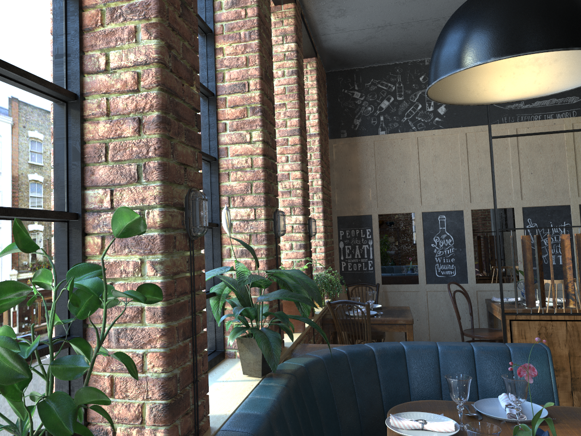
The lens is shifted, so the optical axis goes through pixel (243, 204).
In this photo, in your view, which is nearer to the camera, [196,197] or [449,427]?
[196,197]

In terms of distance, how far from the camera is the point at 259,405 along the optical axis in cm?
178

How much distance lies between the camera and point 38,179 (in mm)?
1305

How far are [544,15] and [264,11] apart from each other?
1.66m

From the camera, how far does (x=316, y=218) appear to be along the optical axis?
4.88 m

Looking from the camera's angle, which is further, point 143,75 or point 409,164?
point 409,164

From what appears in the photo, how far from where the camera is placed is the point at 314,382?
2.35 metres

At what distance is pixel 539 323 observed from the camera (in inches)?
136

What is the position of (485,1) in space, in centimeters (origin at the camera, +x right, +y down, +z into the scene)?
(68, -57, 141)

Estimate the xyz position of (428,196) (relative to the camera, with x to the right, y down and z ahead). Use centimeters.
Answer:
(198, -10, 536)

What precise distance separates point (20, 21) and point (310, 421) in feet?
6.16

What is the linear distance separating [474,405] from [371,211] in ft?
11.6

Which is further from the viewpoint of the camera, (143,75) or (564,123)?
(564,123)

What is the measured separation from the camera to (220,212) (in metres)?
2.59

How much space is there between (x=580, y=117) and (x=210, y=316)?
4568mm

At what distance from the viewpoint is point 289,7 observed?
3.82m

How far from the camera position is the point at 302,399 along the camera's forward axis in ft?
7.02

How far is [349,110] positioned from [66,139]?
15.3ft

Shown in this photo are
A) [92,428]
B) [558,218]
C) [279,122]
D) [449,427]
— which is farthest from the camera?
[558,218]

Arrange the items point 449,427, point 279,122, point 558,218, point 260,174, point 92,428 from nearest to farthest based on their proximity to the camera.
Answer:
1. point 92,428
2. point 449,427
3. point 260,174
4. point 279,122
5. point 558,218

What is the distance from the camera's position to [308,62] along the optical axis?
5001 millimetres

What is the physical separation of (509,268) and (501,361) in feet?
9.69

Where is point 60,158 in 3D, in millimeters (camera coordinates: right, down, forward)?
(-511, -130, 1397)
